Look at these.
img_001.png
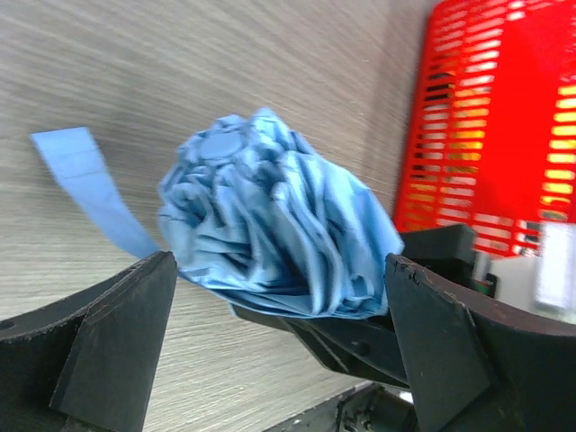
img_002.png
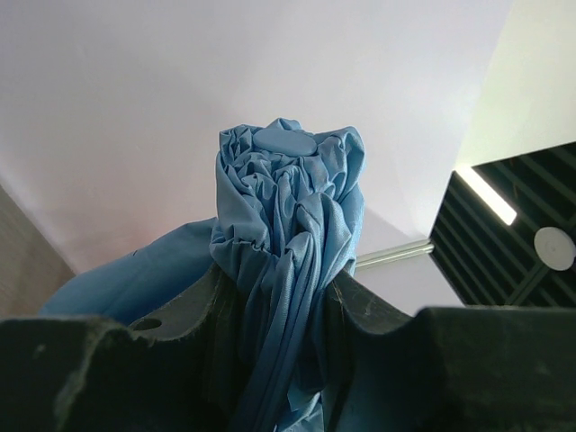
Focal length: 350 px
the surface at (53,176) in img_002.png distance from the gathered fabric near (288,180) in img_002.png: 666 mm
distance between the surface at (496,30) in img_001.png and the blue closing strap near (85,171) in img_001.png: 512 mm
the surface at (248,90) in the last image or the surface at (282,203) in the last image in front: the surface at (282,203) in the last image
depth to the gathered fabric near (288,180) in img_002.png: 105 mm
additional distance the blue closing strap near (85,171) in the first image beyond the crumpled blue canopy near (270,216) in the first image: 61 mm
